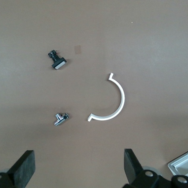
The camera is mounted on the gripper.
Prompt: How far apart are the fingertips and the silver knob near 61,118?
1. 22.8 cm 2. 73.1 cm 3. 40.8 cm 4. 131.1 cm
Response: 3

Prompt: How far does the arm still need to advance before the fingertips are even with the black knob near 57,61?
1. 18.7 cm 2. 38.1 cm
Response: 2

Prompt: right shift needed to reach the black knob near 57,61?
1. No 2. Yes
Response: 1

